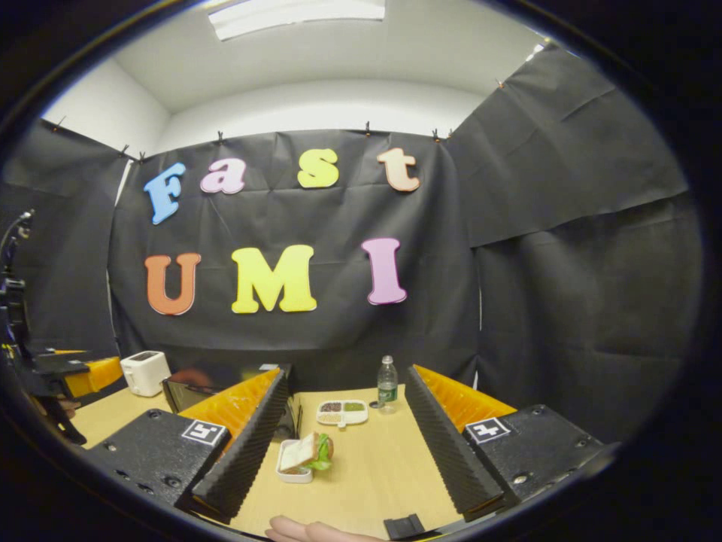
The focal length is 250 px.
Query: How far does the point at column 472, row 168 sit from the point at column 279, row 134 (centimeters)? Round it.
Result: It's about 97 cm.
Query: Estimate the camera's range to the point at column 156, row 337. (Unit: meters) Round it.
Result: Maybe 0.77 m.
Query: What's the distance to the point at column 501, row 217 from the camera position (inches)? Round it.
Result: The camera is 32 in from the point at column 501, row 217.
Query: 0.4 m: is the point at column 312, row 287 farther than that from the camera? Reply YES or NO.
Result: YES.
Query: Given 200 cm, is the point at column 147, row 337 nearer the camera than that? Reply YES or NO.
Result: YES.
